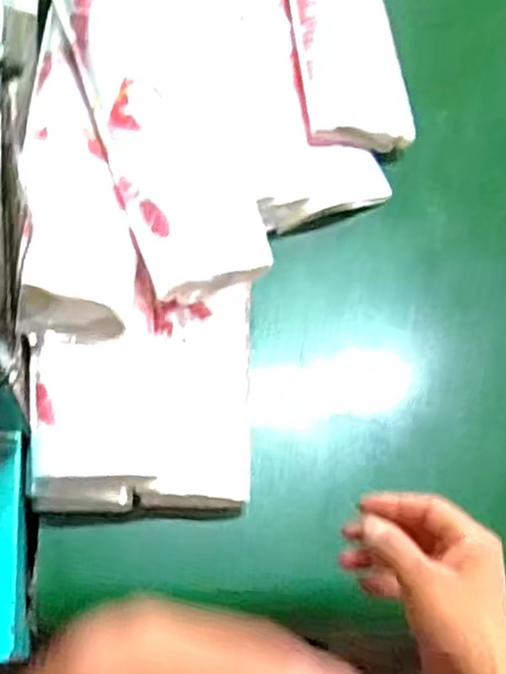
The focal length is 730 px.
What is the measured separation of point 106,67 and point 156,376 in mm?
240

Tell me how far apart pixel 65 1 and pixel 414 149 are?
12.79 inches

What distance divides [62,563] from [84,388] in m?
0.145

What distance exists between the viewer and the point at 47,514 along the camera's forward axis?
55.3cm

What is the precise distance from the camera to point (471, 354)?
67.0cm

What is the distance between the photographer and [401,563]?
1.347 feet

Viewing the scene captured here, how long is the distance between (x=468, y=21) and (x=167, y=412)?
470 millimetres

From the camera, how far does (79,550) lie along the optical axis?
562 millimetres

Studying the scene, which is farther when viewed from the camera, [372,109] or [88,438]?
[372,109]

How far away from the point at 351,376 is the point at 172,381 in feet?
0.510

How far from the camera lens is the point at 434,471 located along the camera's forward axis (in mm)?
628

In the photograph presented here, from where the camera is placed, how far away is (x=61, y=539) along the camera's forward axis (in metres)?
0.557

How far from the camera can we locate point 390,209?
0.714 m

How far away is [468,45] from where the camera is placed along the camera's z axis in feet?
2.520

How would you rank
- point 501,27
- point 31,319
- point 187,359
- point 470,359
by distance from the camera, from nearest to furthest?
point 31,319 < point 187,359 < point 470,359 < point 501,27

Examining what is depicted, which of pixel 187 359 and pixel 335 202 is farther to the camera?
pixel 335 202

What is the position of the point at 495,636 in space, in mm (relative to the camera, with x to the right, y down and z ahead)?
(126, 157, 383)

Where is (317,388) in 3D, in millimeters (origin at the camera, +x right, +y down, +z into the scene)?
(52, 47, 632)

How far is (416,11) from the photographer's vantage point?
2.525ft

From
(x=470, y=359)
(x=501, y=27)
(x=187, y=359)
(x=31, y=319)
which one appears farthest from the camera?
(x=501, y=27)

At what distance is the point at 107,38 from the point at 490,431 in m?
0.444

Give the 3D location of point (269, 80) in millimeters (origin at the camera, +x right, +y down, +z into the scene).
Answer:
(8, -210, 686)

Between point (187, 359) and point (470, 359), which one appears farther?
point (470, 359)
